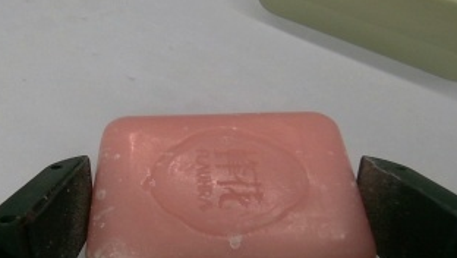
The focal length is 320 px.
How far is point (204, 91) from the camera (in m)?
0.145
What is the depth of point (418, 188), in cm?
7.1
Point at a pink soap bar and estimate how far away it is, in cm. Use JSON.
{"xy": [229, 210], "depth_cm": 7.7}
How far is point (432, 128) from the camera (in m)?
0.135
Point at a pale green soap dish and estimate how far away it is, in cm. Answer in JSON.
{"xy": [434, 25], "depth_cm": 13.6}
